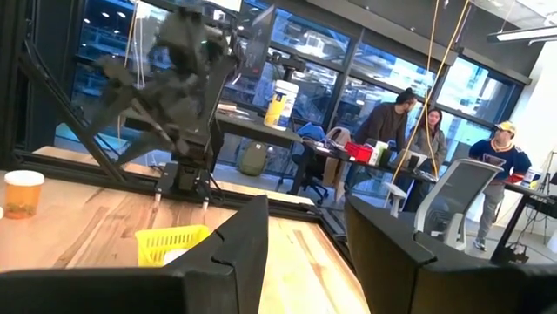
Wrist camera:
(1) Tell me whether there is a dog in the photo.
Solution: No, there is no dog in view.
(2) In this image, is point (217, 214) over 43 inches away from the camera?
Solution: No
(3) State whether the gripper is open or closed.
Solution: The gripper is open.
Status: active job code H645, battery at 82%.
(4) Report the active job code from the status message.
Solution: The active job code is H645.
(5) Assess if point (497, 112) is at a larger distance from the camera than point (54, 58).
Solution: Yes
(6) Let me know the depth of the table at (287, 255).
Solution: 22.7 inches
(7) What distance separates point (67, 61) from the camera?
Solution: 104.5 inches
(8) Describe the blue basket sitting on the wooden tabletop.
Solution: The basket on the wooden tabletop is yellow, not blue.
